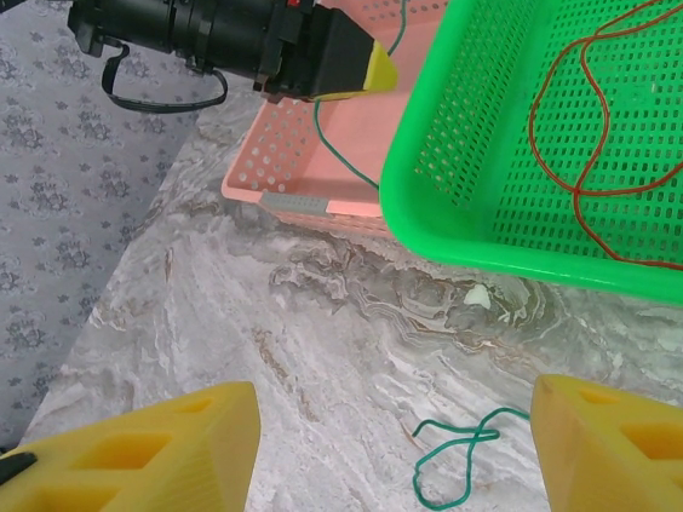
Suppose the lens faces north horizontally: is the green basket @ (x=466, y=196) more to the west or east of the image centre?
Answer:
east
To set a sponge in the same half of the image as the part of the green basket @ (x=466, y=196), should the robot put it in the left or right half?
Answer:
right
